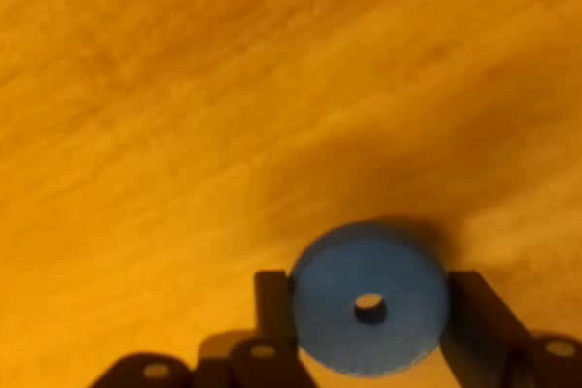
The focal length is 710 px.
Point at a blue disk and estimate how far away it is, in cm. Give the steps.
Location: (370, 297)
Endpoints: (368, 222), (373, 375)
Size in pixels = sqrt((373 - 368)^2 + (375 - 222)^2) = 153 px
Real size: about 3.5 cm
Distance from the camera = focal length * real size / size in pixels = 710 * 3.5 / 153 = 16.2 cm
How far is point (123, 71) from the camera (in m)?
0.171
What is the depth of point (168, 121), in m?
0.175
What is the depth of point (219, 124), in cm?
17.3
